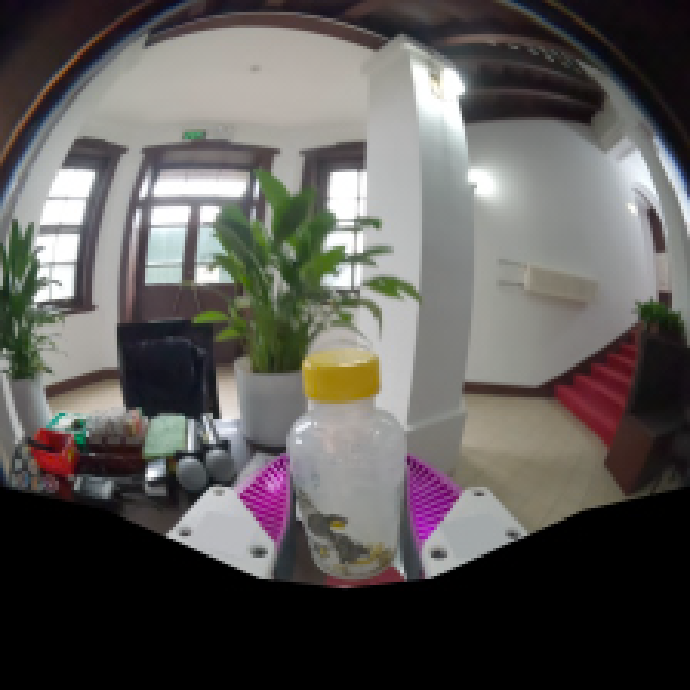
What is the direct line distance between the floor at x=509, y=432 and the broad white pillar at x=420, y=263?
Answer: ~169.2 cm
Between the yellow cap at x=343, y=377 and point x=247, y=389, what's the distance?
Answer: ~42.6 cm
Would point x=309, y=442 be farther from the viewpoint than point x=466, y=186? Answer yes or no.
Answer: no
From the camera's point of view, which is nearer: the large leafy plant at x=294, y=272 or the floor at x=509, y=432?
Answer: the large leafy plant
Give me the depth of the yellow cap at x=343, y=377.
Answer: ~10.0 cm
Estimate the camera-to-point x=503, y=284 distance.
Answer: ~256.4 cm
